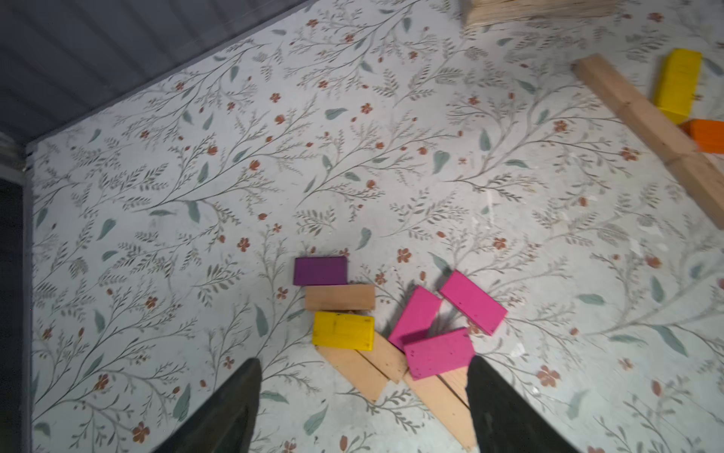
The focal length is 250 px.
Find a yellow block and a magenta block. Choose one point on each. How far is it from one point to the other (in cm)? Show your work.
Yellow block: pixel (340, 331), depth ≈ 24.2 cm
Magenta block: pixel (461, 291), depth ≈ 25.3 cm
Offset across the image ≈ 12.3 cm
Depth offset = 25.3 − 24.2 = 1.1 cm
Straight-line distance = √(offset across the image² + depth offset²) = √(12.3² + 1.1²) = 12.3 cm
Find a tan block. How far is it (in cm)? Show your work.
Location: (338, 298)
Opposite edges: (305, 298), (374, 297)
Apparent size = √((374 − 305)² + (298 − 297)²) = 69 px
Real size ≈ 7.4 cm
Depth = focal length × real size / apparent size = 250 × 7.4 / 69 = 26.8 cm
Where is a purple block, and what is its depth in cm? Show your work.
Location: (318, 271)
Opposite edges: (294, 271), (347, 270)
Apparent size = √((347 − 294)² + (271 − 270)²) = 53 px
Real size ≈ 5.9 cm
Depth = focal length × real size / apparent size = 250 × 5.9 / 53 = 27.8 cm
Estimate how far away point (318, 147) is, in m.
0.344
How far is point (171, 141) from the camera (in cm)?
38.3
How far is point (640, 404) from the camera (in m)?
0.220
